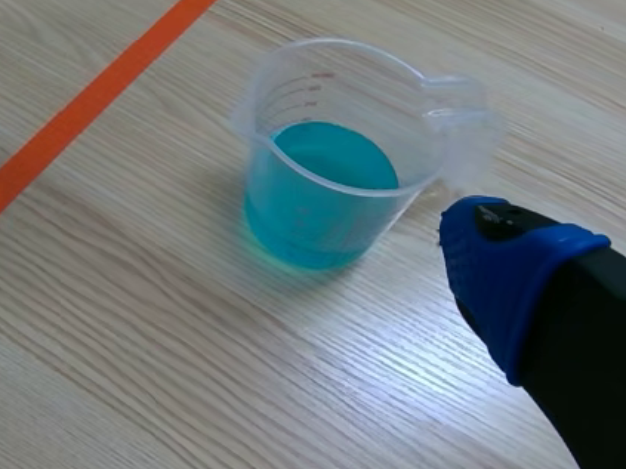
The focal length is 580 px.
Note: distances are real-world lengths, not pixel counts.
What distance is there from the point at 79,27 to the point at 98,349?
0.217 metres

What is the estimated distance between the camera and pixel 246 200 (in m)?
0.302

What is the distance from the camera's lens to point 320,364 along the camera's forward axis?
290mm

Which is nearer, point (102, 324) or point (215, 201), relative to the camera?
point (102, 324)

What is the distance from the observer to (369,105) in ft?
0.969

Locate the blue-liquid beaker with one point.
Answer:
(348, 154)

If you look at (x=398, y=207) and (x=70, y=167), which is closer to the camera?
(x=398, y=207)

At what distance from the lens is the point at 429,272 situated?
32.4 cm

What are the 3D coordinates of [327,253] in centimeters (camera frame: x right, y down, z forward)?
(0.7, 0.9, 28.9)

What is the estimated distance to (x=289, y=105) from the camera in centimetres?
29.2

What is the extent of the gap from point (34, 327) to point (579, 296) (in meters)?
0.256

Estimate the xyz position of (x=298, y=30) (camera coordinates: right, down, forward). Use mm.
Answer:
(-10, -141, 393)

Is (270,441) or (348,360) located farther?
(348,360)

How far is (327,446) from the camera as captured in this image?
0.273 meters

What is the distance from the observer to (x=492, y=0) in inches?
17.39

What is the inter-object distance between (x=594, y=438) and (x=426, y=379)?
219 millimetres

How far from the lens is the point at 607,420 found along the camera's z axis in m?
0.081

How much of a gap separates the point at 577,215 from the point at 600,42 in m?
0.161
